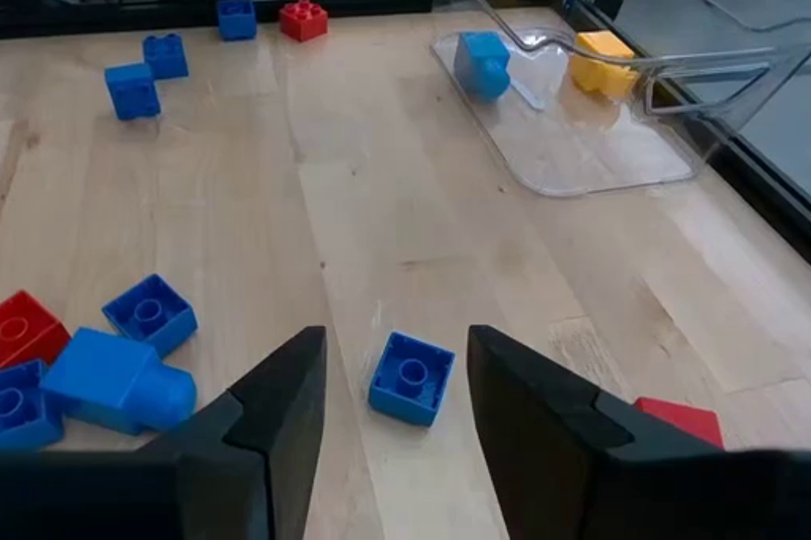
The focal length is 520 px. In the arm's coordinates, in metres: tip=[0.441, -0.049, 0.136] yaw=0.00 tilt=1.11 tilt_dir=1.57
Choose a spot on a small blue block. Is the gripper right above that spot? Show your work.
Small blue block: pixel (149, 315)
Where the gripper would land: (374, 530)
Gap right in the picture ≈ -0.111 m
Gap up in the picture ≈ 0.093 m
Picture right, in the arm's axes = (cos(yaw), sin(yaw)) = (cos(0.00), sin(0.00)) = (1.000, 0.000)
Picture up, in the arm's axes = (-sin(yaw), cos(yaw)) = (0.000, 1.000)
Move = gap right × picture right + gap up × picture up = -0.111 × (1.000, 0.000) + 0.093 × (0.000, 1.000) = (-0.111, 0.093) m
Goal = tip + move = (0.441, -0.049) + (-0.111, 0.093) = (0.330, 0.044) m
Distance to move = √((-0.111)² + 0.093²) = 0.145 m
Lined up (within 0.02 m)? 0.145 ≥ 0.02, so no
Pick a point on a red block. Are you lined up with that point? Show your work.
Red block: pixel (19, 334)
Where the gripper would land: (374, 530)
Gap right in the picture ≈ -0.168 m
Gap up in the picture ≈ 0.077 m
Picture right, in the arm's axes = (cos(yaw), sin(yaw)) = (cos(0.00), sin(0.00)) = (1.000, 0.000)
Picture up, in the arm's axes = (-sin(yaw), cos(yaw)) = (0.000, 1.000)
Move = gap right × picture right + gap up × picture up = -0.168 × (1.000, 0.000) + 0.077 × (0.000, 1.000) = (-0.168, 0.077) m
Goal = tip + move = (0.441, -0.049) + (-0.168, 0.077) = (0.273, 0.028) m
Distance to move = √((-0.168)² + 0.077²) = 0.185 m
Lined up (within 0.02 m)? 0.185 ≥ 0.02, so no
